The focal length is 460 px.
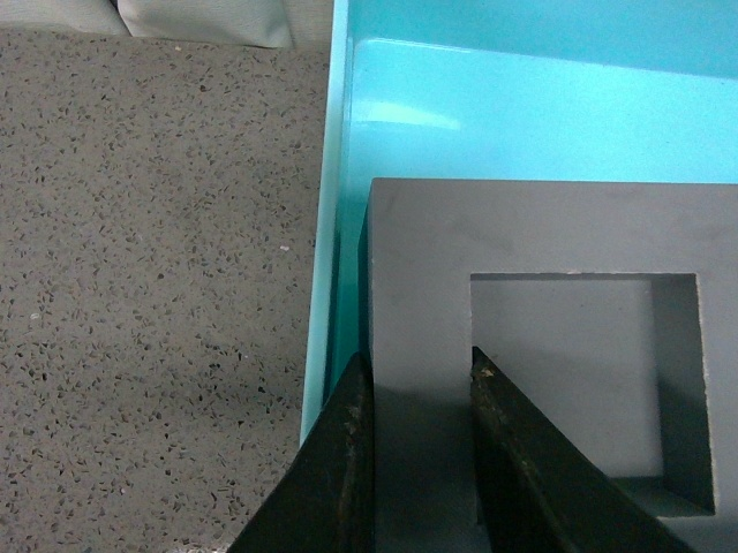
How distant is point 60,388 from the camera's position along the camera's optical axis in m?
0.179

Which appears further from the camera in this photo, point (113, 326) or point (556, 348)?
point (113, 326)

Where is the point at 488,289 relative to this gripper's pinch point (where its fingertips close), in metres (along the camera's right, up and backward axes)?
(0.017, 0.017, -0.003)

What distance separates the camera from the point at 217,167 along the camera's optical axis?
0.698ft

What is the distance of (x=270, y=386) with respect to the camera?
188 mm

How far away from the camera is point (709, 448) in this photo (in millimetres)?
95

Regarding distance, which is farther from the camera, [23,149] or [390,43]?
[390,43]

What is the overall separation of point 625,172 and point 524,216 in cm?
17.1

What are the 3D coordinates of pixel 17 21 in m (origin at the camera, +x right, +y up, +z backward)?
(-0.168, 0.126, -0.219)

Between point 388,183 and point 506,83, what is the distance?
17.8cm

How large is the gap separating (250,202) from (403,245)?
13.3 centimetres

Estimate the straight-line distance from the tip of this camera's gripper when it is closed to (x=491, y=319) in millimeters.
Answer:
20

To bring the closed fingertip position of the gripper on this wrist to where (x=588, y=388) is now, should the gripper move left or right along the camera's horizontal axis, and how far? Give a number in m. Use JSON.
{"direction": "right", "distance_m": 0.040}

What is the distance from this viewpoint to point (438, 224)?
0.316 feet

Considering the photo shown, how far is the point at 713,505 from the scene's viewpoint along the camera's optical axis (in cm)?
9.4

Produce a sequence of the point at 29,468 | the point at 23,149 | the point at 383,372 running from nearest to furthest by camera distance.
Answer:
the point at 383,372 < the point at 29,468 < the point at 23,149

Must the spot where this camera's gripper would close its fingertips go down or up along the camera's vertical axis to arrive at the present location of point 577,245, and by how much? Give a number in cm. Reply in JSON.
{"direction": "up", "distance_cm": 2.6}

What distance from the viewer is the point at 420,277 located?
9.4 cm

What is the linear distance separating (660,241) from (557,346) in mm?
32

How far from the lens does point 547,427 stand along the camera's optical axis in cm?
7.4

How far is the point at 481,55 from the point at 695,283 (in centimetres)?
18.5

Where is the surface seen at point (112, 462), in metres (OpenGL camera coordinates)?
(-0.098, -0.068, -0.174)

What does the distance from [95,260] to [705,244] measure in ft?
0.698

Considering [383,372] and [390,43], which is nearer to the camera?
[383,372]

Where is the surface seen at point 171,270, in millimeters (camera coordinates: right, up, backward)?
(-85, 6, -197)

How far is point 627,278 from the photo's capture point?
105mm

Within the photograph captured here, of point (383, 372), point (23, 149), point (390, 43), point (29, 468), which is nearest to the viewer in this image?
point (383, 372)
